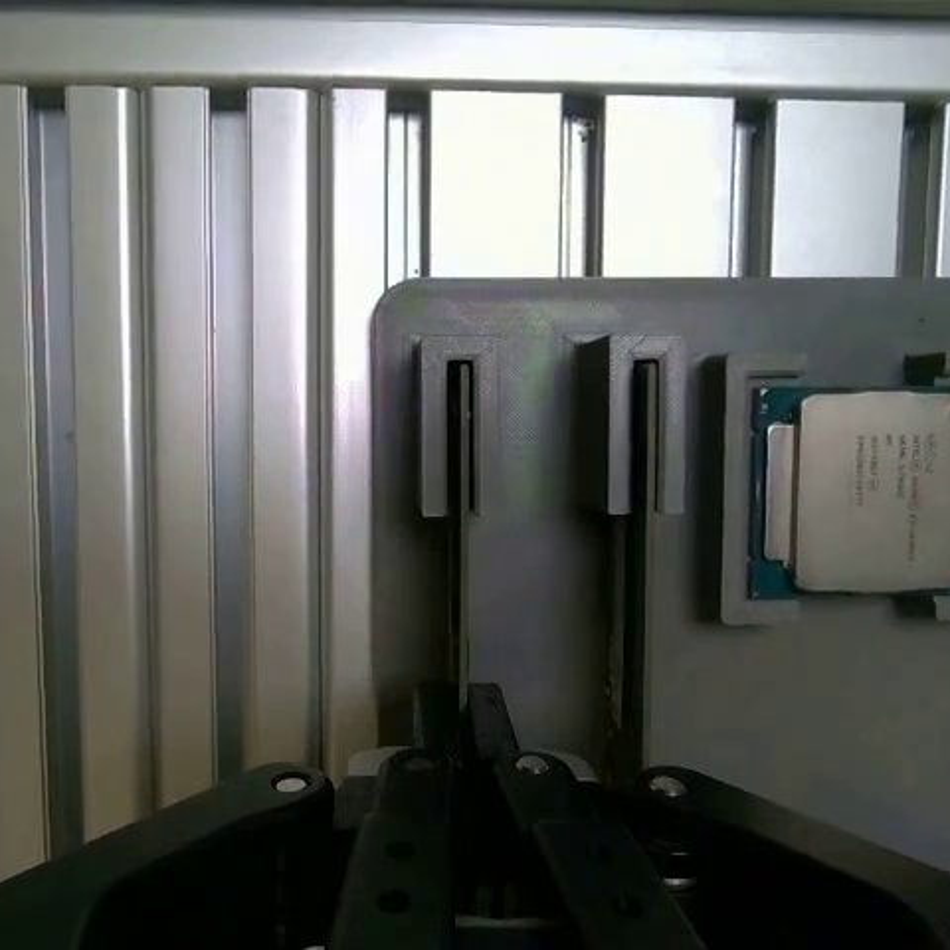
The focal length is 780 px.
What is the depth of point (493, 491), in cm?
17.3
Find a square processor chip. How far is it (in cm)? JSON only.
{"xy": [873, 475], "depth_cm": 16.1}
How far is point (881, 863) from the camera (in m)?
0.083
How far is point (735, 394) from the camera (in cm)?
16.1
